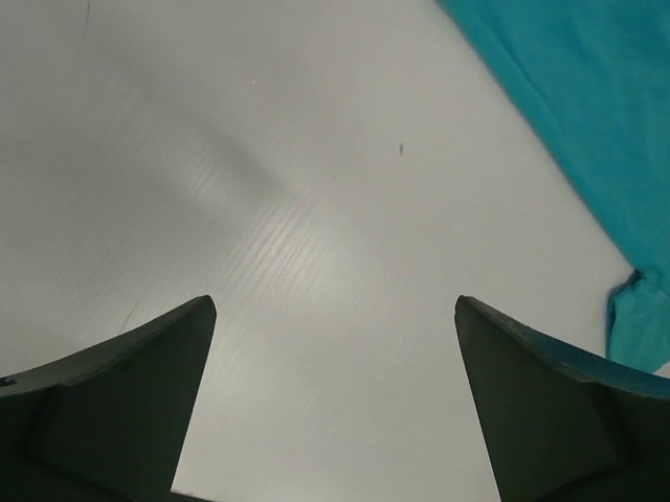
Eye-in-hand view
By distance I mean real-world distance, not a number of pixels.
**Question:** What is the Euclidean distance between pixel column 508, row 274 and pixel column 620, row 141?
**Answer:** about 15.7 centimetres

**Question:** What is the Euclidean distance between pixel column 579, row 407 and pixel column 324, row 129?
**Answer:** about 20.7 centimetres

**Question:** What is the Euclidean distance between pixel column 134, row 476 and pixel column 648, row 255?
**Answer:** about 48.7 centimetres

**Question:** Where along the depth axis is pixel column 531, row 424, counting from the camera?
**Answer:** about 9.1 centimetres

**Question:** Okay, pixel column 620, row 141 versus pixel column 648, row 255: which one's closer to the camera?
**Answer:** pixel column 620, row 141

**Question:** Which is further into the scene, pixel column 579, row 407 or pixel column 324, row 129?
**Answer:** pixel column 324, row 129

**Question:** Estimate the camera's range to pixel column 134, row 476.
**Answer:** about 9.2 centimetres

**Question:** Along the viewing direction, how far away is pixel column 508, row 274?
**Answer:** about 34.1 centimetres

